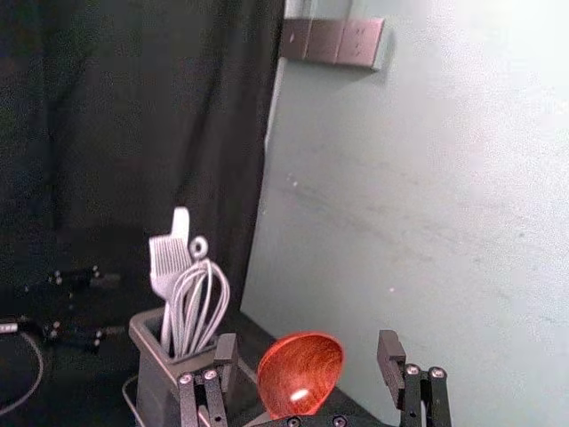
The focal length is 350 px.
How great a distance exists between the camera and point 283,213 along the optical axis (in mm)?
950

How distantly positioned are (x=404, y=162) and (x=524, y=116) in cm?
21.6

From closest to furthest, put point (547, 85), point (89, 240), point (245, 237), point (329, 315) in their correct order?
point (547, 85) < point (89, 240) < point (329, 315) < point (245, 237)

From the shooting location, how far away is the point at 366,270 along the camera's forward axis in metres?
0.807

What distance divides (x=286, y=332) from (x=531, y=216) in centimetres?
67.8

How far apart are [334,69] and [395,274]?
0.475 m

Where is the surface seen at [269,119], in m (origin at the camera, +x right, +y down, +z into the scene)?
(-0.037, -0.250, 0.924)

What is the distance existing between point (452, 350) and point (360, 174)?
40.9 centimetres

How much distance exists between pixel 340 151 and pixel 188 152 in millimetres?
372

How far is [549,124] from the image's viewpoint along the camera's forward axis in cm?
55.2

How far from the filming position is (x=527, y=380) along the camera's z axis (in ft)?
2.048

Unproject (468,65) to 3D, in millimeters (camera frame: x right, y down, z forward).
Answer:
(325, -264, 614)

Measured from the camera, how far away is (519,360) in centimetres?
62.8

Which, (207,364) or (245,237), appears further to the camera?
(245,237)

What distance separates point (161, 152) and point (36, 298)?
0.510 m

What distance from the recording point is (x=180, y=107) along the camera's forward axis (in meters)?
0.812

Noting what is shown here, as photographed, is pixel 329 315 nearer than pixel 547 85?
No

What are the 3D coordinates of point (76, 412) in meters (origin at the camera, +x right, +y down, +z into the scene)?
(-0.234, 0.224, 0.392)

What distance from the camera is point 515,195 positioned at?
596mm

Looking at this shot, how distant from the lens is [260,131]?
0.916 metres

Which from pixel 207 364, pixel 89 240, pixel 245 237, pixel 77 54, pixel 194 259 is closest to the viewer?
pixel 207 364

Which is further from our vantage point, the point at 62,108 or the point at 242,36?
the point at 242,36

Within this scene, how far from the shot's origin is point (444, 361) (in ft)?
2.356
